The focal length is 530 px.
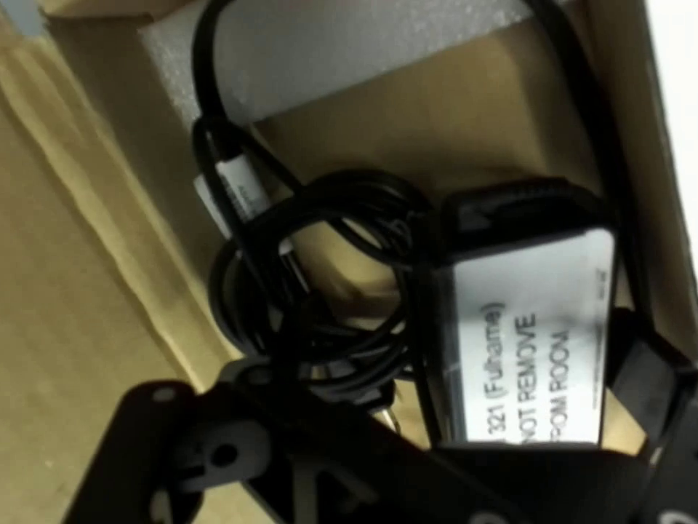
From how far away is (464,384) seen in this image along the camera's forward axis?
153mm

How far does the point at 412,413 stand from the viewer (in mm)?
205

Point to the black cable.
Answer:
(416, 219)

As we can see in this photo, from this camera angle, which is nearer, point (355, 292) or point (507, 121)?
point (507, 121)

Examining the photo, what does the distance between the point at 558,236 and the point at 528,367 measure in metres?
0.041

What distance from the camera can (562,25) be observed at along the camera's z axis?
134 millimetres

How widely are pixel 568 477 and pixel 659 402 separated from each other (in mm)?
55

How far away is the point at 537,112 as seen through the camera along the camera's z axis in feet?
0.487

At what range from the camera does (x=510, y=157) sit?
0.156m

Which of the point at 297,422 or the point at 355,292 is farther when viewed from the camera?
the point at 355,292

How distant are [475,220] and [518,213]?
0.011 meters

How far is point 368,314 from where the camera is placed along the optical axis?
0.192 m

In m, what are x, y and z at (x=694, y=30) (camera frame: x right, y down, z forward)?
(0.085, -0.057, 0.132)

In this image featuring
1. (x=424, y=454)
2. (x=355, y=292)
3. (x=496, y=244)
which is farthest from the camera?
(x=355, y=292)

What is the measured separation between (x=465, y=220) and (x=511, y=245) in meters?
0.014

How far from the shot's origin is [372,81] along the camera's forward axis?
0.152m

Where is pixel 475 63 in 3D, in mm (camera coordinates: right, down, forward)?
(34, -54, 144)

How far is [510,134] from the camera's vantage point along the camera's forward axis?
6.02 inches
